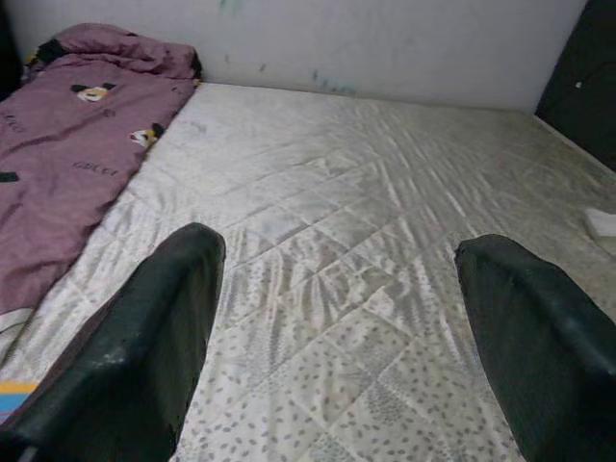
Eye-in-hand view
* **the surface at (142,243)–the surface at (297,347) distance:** 33.0cm
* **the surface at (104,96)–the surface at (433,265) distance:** 96.3cm
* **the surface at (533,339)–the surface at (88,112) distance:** 113.6cm
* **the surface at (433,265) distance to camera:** 70.6cm
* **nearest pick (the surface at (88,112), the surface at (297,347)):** The surface at (297,347)
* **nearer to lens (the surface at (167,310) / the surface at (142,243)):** The surface at (167,310)
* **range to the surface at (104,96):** 107.1cm
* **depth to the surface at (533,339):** 7.0cm
